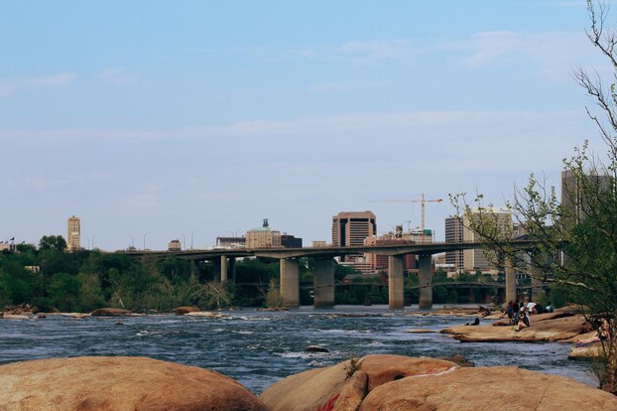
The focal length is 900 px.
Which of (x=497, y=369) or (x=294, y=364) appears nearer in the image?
(x=497, y=369)

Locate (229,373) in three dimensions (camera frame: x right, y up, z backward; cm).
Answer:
(-324, -691, -3702)

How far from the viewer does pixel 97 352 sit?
50670mm

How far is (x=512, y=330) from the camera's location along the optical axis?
58416mm

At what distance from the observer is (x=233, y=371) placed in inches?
1496

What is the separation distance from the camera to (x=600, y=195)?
77.7 ft

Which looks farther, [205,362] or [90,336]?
[90,336]

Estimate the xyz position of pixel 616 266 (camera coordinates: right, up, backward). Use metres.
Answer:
(7.36, -1.46, -21.55)

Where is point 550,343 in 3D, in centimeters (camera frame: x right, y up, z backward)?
(1385, -794, -5173)

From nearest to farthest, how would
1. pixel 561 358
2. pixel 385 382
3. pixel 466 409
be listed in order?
pixel 466 409, pixel 385 382, pixel 561 358

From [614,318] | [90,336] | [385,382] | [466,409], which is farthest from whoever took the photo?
[90,336]

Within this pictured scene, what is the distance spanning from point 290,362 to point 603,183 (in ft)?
71.0

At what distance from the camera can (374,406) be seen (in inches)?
556

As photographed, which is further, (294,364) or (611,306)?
(294,364)

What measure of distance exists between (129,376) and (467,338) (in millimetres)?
47783

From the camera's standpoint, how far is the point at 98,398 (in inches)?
505

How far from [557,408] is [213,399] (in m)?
4.98

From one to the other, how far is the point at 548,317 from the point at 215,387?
51.7 metres

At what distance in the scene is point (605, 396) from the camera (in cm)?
1217

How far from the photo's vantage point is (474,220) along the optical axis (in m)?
23.5

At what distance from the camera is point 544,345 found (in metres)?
50.7

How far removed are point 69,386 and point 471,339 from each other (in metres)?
47.5

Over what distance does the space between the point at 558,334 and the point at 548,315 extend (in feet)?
32.0
